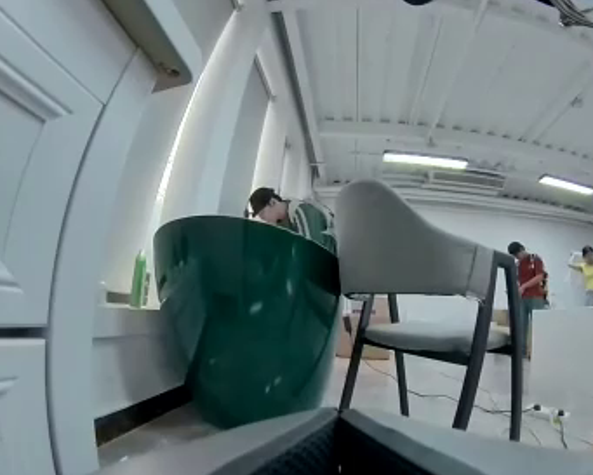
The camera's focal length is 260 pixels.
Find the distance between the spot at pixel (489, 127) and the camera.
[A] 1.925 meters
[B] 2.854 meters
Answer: [B] 2.854 meters
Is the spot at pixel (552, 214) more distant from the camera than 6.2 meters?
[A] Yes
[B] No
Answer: [B] No
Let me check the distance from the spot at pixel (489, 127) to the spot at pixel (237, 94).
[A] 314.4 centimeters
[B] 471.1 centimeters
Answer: [A] 314.4 centimeters
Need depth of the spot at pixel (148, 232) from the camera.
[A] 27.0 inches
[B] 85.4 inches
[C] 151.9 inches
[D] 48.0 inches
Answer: [D] 48.0 inches
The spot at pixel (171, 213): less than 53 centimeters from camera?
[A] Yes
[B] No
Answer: [B] No
